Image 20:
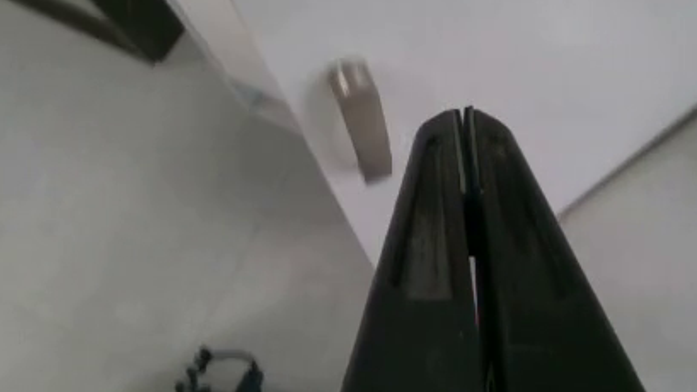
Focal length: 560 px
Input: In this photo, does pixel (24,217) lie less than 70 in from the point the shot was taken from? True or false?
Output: True.
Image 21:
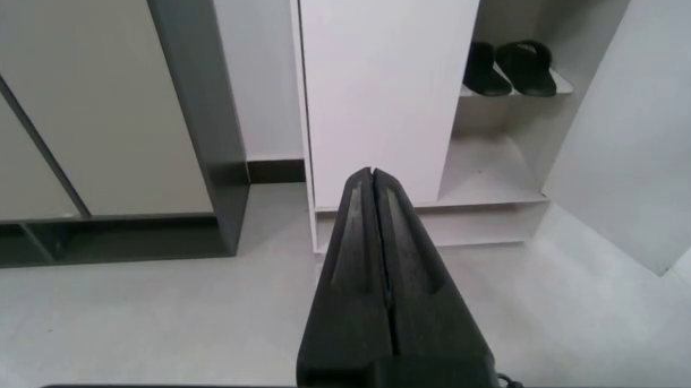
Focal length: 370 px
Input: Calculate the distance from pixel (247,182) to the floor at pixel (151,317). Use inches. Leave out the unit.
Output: 16.8
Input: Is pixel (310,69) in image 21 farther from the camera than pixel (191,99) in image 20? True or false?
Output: False.
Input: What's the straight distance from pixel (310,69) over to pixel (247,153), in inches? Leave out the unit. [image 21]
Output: 20.6
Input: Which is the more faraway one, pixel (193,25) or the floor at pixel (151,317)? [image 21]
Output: floor at pixel (151,317)
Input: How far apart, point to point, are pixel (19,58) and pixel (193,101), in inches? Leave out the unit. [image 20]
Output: 15.4
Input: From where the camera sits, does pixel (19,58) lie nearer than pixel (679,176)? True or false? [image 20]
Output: False.
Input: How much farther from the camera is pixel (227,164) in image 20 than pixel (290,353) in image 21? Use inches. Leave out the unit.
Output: 13.2
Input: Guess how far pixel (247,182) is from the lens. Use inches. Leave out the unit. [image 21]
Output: 42.0
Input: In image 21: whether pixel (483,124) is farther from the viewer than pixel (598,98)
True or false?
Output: True.
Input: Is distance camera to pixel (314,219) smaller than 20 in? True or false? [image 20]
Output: False.
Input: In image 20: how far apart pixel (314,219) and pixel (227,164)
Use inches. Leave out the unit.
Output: 7.9
